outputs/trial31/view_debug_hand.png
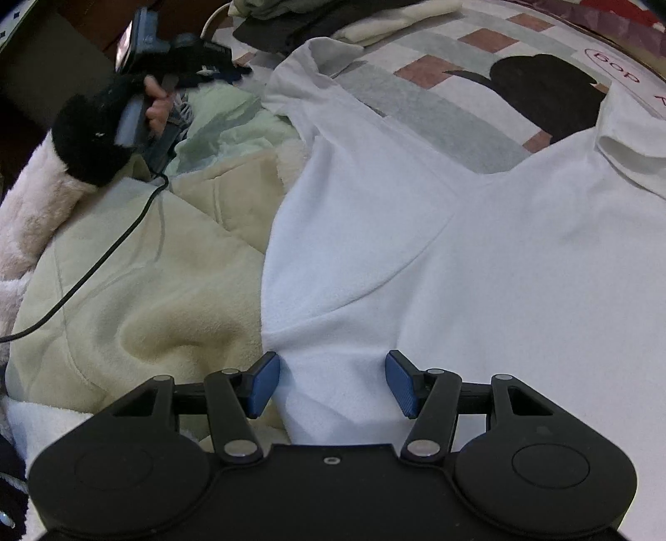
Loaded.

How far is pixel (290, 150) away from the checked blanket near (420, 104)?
Approximately 16.7 centimeters.
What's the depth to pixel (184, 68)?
Around 26.7 centimeters.
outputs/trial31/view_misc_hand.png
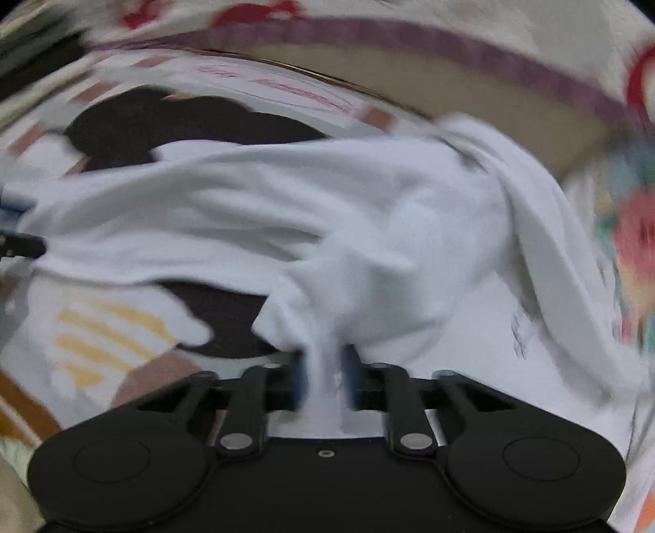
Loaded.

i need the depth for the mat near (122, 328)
18.0 centimeters or so.
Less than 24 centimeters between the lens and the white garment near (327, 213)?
yes
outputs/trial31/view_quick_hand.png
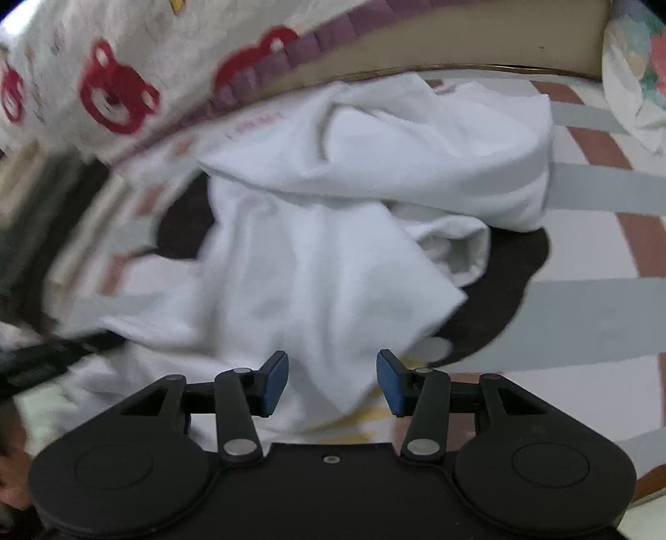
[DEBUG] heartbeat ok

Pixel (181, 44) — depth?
Around 37.0 centimeters.
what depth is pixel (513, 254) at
Somewhere near 20.5 centimeters.
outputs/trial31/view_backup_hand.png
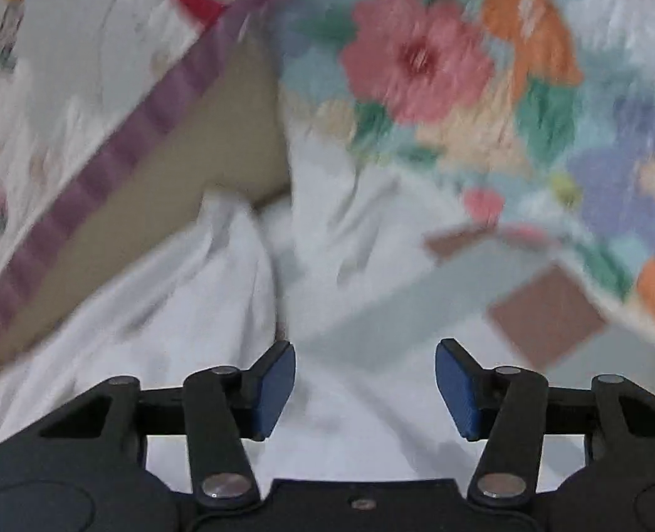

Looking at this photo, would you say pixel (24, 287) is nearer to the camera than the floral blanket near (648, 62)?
no
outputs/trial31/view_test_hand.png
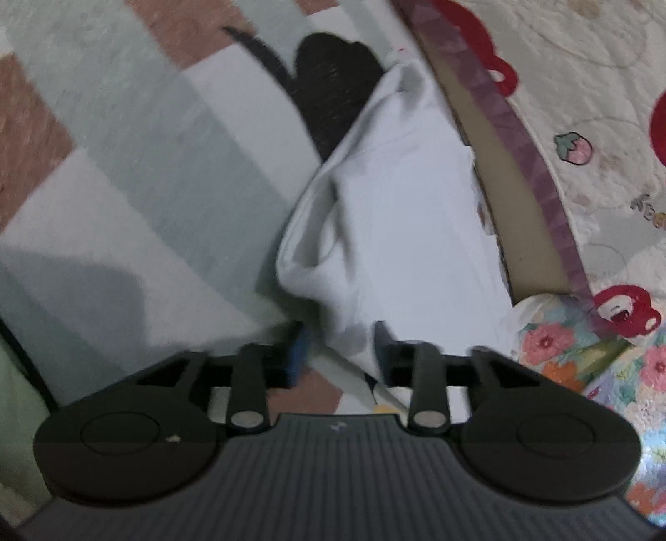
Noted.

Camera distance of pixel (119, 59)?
Its depth is about 9.3 centimeters.
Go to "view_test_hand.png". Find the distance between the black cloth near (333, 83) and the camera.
That's 21.0 centimeters.
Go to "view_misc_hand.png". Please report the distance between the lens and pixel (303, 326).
Roughly 14.8 centimeters from the viewpoint.
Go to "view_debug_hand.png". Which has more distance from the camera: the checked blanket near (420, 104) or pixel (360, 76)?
Looks like pixel (360, 76).
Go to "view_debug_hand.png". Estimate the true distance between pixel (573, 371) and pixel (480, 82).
32.9 centimeters
